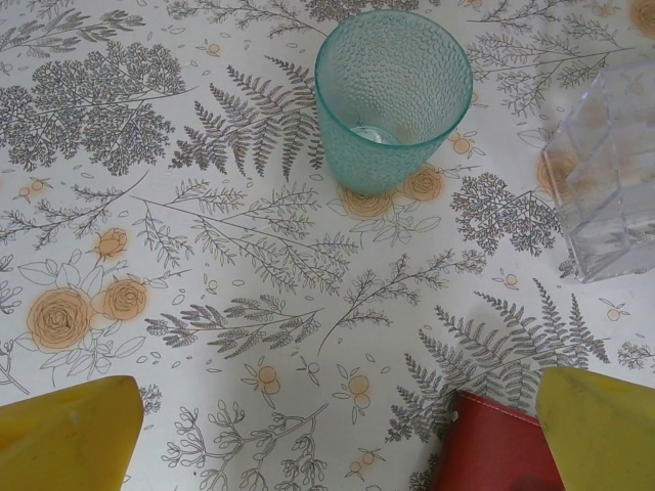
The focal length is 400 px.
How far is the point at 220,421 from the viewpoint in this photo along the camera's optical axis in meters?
0.243

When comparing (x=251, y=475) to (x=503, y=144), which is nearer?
(x=251, y=475)

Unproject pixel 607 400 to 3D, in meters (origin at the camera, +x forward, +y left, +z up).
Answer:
(0.072, -0.050, -0.028)

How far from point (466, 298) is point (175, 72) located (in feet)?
0.870

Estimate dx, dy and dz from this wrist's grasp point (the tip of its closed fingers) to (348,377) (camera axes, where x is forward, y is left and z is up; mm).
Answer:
(159, -9, -49)

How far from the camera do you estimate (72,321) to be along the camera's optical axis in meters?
0.252

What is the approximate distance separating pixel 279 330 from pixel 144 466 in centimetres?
11.2

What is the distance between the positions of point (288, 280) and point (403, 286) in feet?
0.253

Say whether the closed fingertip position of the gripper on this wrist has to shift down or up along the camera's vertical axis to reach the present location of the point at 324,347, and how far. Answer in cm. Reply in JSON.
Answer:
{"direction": "down", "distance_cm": 3.1}

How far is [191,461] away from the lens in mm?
237

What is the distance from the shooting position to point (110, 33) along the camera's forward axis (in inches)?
11.75

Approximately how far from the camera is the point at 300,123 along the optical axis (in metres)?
0.290

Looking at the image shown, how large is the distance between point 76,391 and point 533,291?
0.881 ft

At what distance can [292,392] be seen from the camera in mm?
249

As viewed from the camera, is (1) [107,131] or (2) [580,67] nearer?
(1) [107,131]

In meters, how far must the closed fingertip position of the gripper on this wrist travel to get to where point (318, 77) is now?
0.152

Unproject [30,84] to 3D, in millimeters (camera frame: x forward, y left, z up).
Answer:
(286, 218, 117)

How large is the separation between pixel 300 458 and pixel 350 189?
17.3 cm

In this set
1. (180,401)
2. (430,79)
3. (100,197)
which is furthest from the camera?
(100,197)

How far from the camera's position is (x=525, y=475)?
0.739 ft

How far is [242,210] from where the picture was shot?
27.4cm

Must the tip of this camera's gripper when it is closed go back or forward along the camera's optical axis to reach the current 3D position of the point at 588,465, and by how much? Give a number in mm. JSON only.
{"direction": "back", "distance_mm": 18}

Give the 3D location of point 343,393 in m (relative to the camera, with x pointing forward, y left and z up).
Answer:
(0.250, -0.008, -0.093)

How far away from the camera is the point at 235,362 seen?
0.251 m

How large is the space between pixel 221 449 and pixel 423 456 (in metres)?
0.123

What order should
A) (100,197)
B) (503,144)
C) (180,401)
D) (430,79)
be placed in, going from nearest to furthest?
(430,79), (180,401), (100,197), (503,144)

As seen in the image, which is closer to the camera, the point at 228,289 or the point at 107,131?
the point at 228,289
